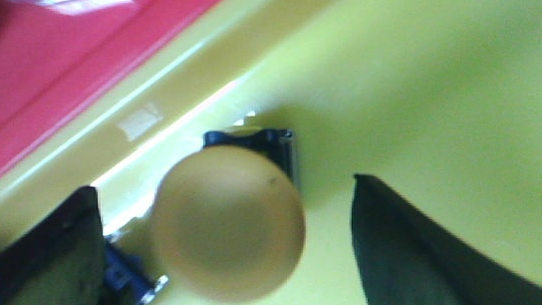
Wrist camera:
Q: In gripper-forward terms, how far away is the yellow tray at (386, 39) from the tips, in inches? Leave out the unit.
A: 3.1
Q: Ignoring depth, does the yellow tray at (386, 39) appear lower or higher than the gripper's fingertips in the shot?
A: higher
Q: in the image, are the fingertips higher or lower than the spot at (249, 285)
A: higher
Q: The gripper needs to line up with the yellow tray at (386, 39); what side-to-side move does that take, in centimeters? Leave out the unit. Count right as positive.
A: +5.7
